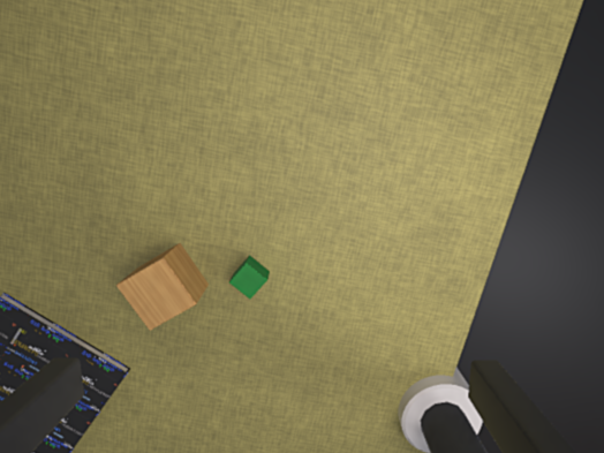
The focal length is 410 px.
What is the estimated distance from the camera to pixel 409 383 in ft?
1.474

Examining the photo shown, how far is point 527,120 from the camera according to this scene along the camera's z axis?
15.22 inches

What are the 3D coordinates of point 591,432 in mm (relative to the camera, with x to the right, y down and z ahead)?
(984, 701, 1343)

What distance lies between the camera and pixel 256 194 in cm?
40.3

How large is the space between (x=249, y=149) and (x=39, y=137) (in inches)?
7.77

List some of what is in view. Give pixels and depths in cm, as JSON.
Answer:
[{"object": "block", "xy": [164, 286], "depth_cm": 36.9}, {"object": "cube", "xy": [249, 277], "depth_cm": 39.3}, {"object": "book", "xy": [8, 363], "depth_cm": 43.3}]

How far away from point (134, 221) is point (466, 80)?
0.347 metres

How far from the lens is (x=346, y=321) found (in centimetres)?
43.3

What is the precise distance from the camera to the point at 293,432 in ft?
1.521

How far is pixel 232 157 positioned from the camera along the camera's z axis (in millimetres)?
395

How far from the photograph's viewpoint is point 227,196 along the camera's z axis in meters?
0.403

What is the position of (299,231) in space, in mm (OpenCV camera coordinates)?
(-3, 5, 411)

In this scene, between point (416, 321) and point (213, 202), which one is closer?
point (213, 202)

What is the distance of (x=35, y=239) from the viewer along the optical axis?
41.3cm

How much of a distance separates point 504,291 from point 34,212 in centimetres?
122.7

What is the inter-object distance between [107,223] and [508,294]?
3.897 ft
